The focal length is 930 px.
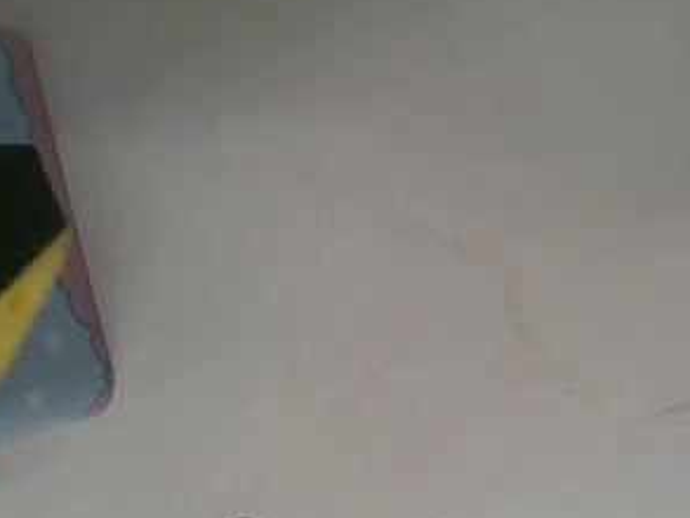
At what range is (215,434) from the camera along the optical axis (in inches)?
10.48

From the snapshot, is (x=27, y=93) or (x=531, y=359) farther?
(x=27, y=93)

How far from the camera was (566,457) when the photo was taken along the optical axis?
0.207 meters

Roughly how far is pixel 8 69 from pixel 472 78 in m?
0.150

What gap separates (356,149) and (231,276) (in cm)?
5.3

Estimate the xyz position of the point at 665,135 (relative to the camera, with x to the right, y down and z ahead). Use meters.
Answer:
(0.068, -0.026, 0.194)

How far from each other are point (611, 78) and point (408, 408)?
92mm

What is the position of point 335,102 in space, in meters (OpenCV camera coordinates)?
(-0.002, -0.039, 0.241)

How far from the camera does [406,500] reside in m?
0.231

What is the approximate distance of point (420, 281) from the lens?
0.748 ft

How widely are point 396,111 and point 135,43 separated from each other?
9.0 centimetres

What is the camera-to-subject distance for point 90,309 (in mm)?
289

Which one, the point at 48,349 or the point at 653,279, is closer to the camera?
the point at 653,279

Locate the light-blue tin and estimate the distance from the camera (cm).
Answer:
(64, 392), 27.4 cm

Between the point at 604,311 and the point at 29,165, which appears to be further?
the point at 604,311

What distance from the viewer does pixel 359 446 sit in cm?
23.9

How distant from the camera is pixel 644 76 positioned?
0.197 meters

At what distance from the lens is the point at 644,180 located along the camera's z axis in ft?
0.646
